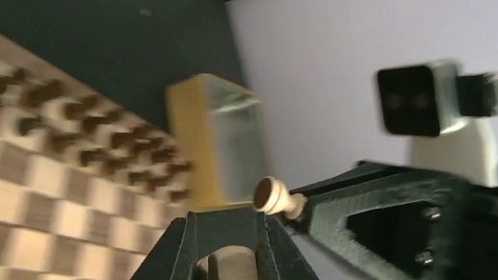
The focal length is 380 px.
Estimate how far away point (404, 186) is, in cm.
17.5
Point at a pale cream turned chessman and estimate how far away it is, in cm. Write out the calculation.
Pixel: (274, 198)
Endpoints: (254, 190), (303, 208)
Span in the image = √((303 − 254)² + (208 − 190)²) = 52 px
Physical span ≈ 2.3 cm
Distance = focal length × physical span / span in the image = 380 × 2.3 / 52 = 16.8 cm
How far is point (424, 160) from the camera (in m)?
0.229
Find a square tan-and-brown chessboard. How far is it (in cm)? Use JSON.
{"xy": [40, 215], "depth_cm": 29.1}
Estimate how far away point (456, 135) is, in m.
0.213
